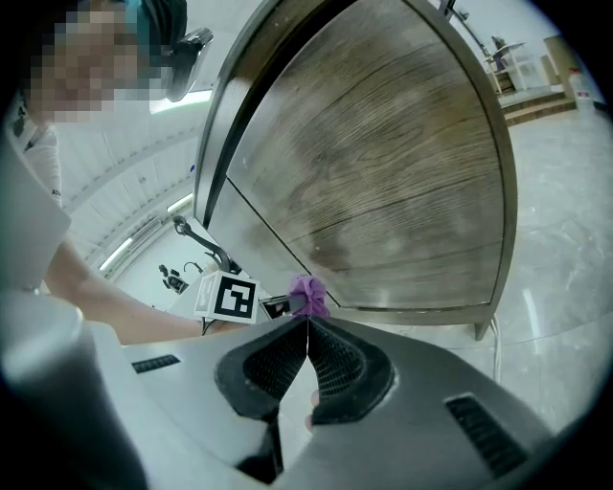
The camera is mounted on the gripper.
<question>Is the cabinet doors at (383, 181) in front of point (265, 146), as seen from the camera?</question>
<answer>yep</answer>
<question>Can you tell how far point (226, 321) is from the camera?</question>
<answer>about 16.5 centimeters</answer>
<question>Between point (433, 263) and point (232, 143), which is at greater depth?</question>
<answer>point (232, 143)</answer>
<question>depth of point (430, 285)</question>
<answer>about 19.8 centimeters</answer>
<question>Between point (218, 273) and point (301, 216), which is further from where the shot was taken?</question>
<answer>point (301, 216)</answer>
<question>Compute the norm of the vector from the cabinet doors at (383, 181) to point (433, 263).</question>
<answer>about 14.3 centimeters</answer>
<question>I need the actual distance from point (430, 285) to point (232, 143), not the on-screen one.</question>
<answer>about 41.7 centimeters</answer>
